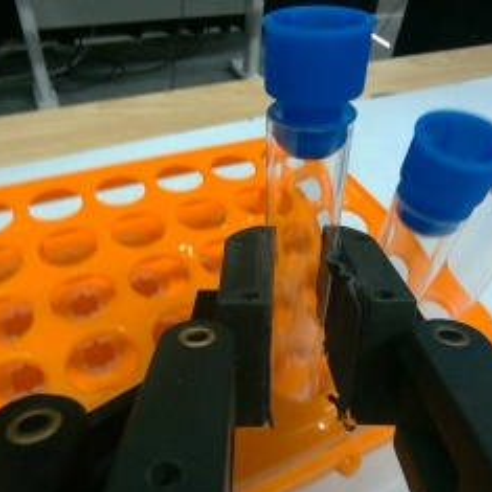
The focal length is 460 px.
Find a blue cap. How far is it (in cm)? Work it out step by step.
Location: (461, 151)
Opposite edges: (406, 225), (479, 118)
Span in the image = √((479 - 406)² + (225 - 118)²) = 130 px
Physical span ≈ 2.2 cm
Distance = focal length × physical span / span in the image = 460 × 2.2 / 130 = 7.8 cm
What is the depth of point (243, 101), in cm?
36.7
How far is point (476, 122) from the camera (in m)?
0.079
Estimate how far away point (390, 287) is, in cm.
7.6
